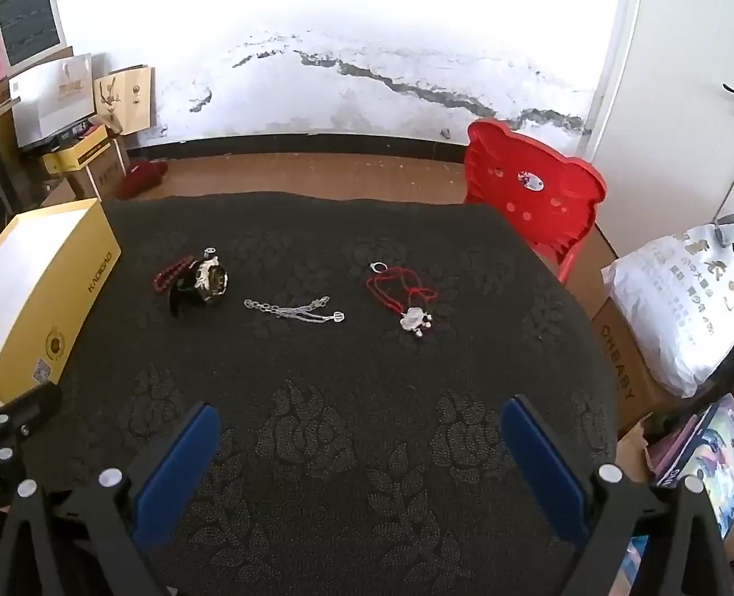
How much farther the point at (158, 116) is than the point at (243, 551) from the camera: 116.5 cm.
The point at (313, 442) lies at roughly 29.8 cm from the camera.
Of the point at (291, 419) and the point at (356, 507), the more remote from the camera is the point at (291, 419).
